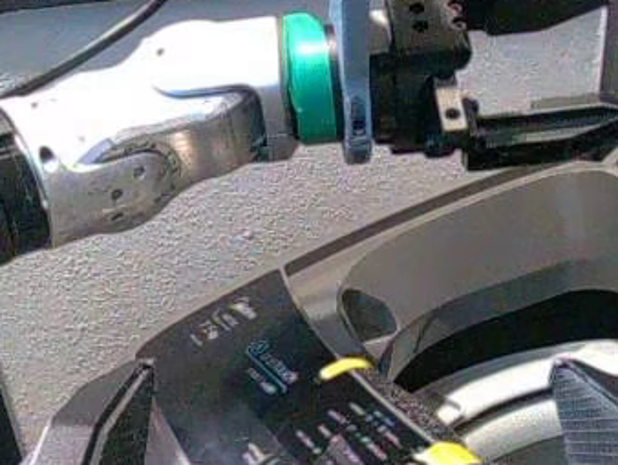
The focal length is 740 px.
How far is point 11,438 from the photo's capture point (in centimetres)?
52.7

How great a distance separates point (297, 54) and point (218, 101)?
0.04m

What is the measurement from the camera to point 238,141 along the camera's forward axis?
0.953 ft

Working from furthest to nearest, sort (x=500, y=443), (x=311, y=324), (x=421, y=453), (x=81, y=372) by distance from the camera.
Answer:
(x=81, y=372), (x=500, y=443), (x=311, y=324), (x=421, y=453)

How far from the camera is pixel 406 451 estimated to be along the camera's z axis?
0.826 ft

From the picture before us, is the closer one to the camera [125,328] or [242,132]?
[242,132]

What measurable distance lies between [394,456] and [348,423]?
0.092ft

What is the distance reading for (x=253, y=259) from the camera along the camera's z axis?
0.58 metres

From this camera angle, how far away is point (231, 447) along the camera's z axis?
0.28m

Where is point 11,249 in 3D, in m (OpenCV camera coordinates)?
(-0.106, 0.006, 0.256)

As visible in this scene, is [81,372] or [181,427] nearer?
[181,427]

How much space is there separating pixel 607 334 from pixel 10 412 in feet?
1.43

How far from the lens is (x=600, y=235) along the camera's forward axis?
0.48 m

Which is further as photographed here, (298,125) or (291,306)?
(291,306)

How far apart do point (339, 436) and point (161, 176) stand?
4.67 inches

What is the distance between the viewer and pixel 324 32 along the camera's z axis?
0.29 metres

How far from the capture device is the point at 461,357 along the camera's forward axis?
0.48m

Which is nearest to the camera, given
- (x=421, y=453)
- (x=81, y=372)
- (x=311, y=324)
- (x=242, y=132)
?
(x=421, y=453)

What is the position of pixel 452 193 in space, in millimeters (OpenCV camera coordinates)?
(90, -24, 466)

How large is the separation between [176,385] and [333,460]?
0.10 m

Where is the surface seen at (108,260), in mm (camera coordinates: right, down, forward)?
(-149, 21, 538)

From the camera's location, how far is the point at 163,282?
555mm

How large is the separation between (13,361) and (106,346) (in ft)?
0.22
